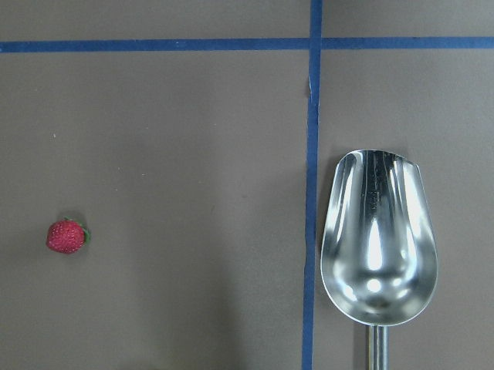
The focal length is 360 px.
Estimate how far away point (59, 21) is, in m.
0.32
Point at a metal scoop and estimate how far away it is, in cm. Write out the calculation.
Position in the image: (378, 257)
Edges: (321, 260), (436, 260)
Span in the image = 436 − 321 = 115 px
Real span ≈ 9.9 cm
Depth = focal length × real span ÷ span in the image = 360 × 9.9 ÷ 115 = 31.0 cm
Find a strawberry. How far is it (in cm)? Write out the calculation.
Position in the image: (67, 235)
Edges: (49, 228), (81, 244)
Span in the image = √((81 − 49)² + (244 − 228)²) = 36 px
Real span ≈ 3.2 cm
Depth = focal length × real span ÷ span in the image = 360 × 3.2 ÷ 36 = 32.0 cm
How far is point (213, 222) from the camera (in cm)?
34.0
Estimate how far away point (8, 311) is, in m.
0.36
